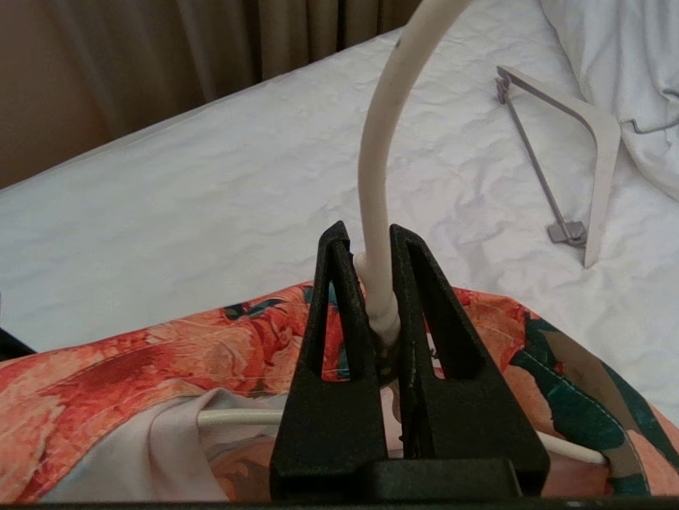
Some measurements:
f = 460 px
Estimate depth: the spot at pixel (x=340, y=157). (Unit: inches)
30.2 in
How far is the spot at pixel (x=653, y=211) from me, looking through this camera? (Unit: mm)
703 mm
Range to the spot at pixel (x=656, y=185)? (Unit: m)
0.722 m
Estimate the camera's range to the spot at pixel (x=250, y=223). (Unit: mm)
680 mm
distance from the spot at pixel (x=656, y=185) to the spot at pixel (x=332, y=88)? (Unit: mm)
580 mm
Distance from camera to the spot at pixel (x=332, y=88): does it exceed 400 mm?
yes
